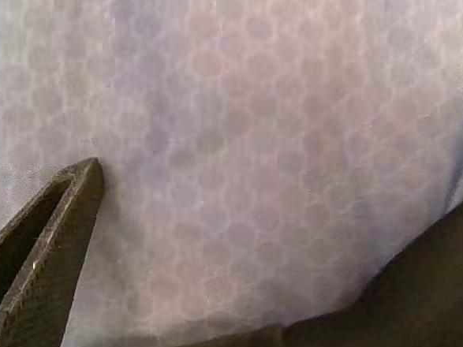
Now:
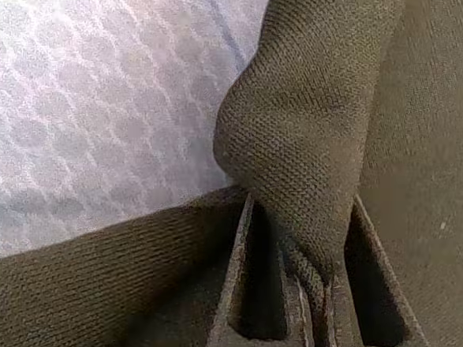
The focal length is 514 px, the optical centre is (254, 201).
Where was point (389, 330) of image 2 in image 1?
on the gripper
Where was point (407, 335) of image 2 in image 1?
on the gripper
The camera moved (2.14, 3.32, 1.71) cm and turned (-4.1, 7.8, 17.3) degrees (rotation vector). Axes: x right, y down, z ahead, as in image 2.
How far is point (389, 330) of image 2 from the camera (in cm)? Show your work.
Same point in image 1: it moves with the camera, so can't triangulate
Depth ≈ 8.3 cm
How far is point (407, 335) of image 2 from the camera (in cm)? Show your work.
Same point in image 1: it moves with the camera, so can't triangulate
Depth ≈ 8.0 cm
